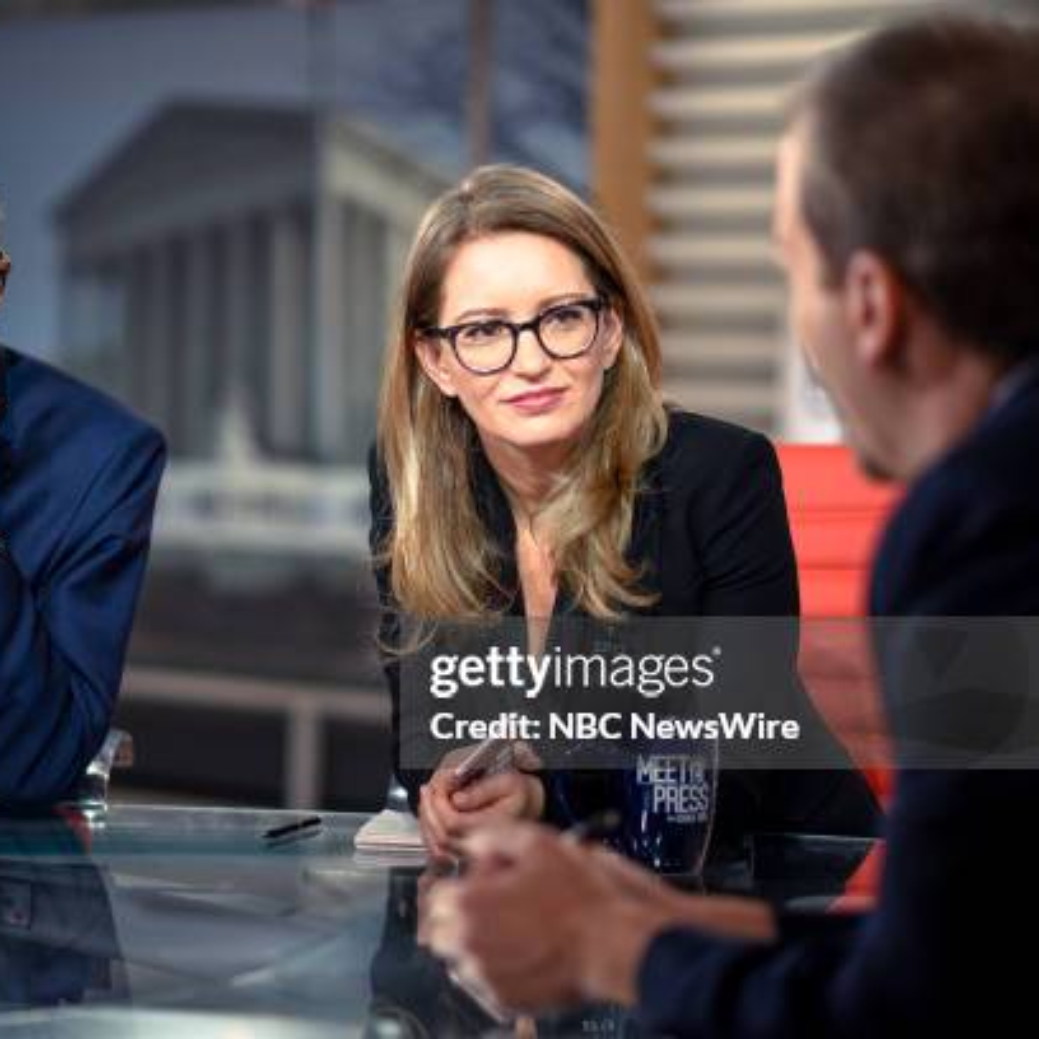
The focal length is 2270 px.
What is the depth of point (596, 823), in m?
1.464
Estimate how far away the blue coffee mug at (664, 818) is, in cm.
205.5
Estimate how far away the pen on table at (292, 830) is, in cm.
228.5
